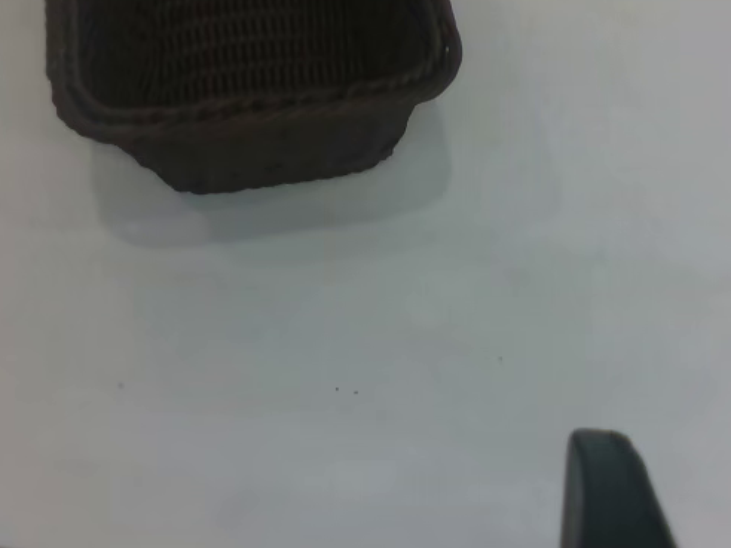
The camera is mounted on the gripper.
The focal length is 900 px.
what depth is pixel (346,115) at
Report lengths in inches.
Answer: About 16.9 in from the camera.
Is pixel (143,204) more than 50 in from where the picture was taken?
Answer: no
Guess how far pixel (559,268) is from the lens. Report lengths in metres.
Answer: It's roughly 0.509 m from the lens.
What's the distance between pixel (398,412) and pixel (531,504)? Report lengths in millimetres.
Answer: About 79 mm.
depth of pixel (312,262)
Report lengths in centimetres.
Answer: Somewhere near 50.4 cm.
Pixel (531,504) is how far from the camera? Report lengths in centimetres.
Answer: That's 43.9 cm.
